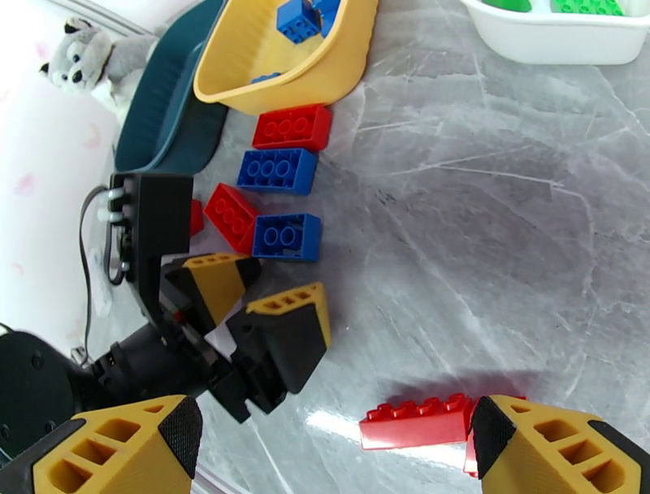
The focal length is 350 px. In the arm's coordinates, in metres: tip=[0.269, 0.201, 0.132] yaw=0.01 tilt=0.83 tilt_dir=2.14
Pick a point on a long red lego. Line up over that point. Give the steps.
Long red lego: at (416, 421)
Going straight down, the gripper lands at: (440, 363)
Offset right in the picture ≈ -0.005 m
Offset up in the picture ≈ -0.029 m
Picture right, in the arm's axes = (cos(yaw), sin(yaw)) = (cos(0.01), sin(0.01)) = (1.000, 0.010)
Picture up, in the arm's axes = (-sin(yaw), cos(yaw)) = (-0.010, 1.000)
Move = offset right * picture right + offset up * picture up = -0.005 * (1.000, 0.010) + (-0.029) * (-0.010, 1.000) = (-0.005, -0.029) m
Target = tip + move = (0.269, 0.201) + (-0.005, -0.029) = (0.264, 0.172) m
Distance to move = sqrt((-0.005)^2 + (-0.029)^2) = 0.029 m
Lined up before moving (within 0.02 m)? 0.029 >= 0.02, so no
